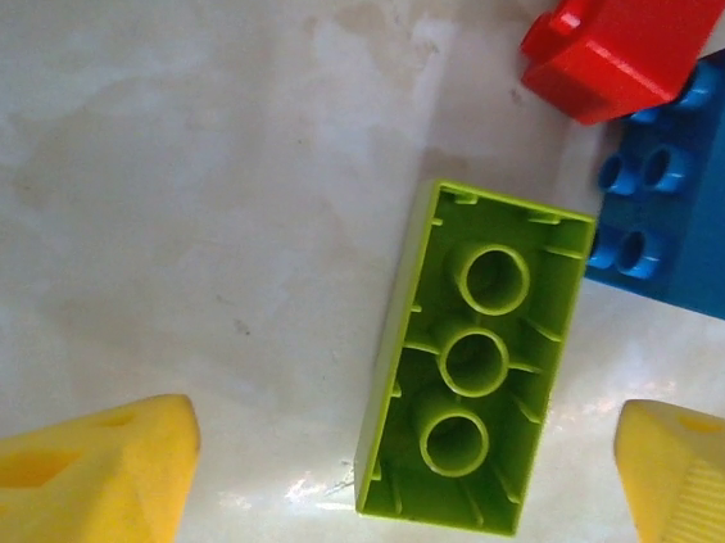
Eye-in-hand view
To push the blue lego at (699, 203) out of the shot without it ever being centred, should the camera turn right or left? left
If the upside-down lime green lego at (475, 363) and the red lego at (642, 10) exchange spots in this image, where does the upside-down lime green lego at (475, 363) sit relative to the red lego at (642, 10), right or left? right
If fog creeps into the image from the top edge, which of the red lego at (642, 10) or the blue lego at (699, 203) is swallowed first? the red lego
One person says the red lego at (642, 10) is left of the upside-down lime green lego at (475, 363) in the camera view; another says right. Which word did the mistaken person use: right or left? left
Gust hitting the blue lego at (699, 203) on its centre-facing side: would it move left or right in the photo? right
